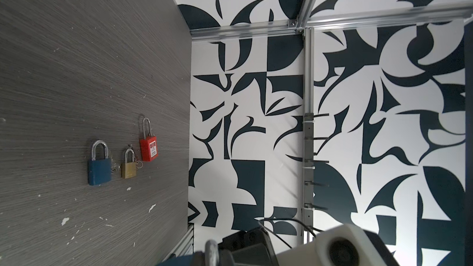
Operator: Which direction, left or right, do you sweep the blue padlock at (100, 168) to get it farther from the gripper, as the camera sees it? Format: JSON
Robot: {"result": "left"}
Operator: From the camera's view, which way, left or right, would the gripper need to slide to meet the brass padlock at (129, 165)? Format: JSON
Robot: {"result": "left"}
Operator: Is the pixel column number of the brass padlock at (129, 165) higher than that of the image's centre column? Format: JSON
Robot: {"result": "no"}
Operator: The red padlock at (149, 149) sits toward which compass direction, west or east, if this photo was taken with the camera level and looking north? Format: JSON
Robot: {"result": "west"}
